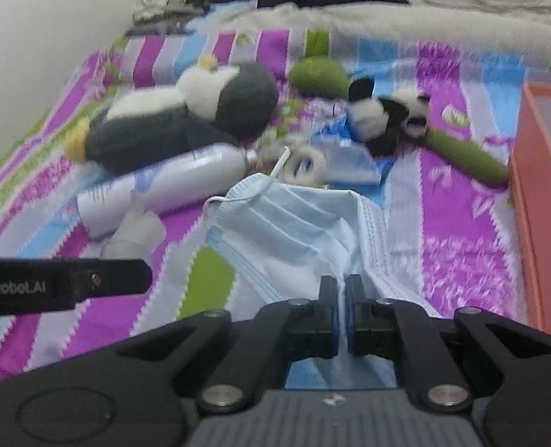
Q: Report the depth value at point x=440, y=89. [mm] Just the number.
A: 556
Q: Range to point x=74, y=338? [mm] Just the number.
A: 316
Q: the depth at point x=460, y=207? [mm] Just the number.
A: 375
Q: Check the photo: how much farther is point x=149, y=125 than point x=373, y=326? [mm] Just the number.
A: 372
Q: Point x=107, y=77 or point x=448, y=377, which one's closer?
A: point x=448, y=377
